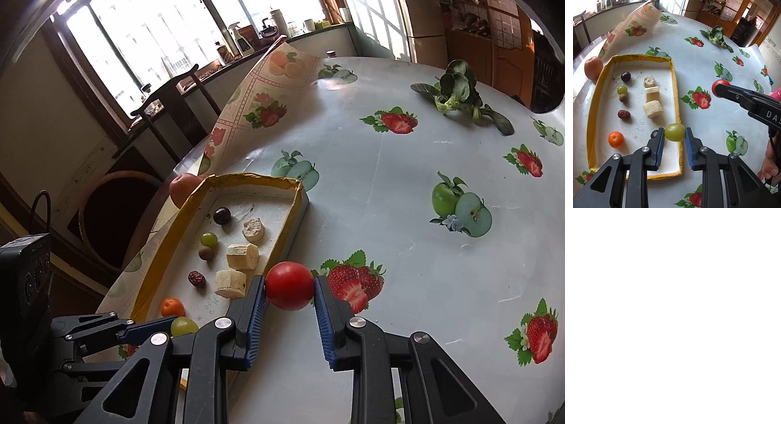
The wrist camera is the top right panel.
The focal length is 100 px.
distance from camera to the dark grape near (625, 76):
22.5 cm
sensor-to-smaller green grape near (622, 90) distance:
21.0 cm
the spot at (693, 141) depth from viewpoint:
9.5 cm
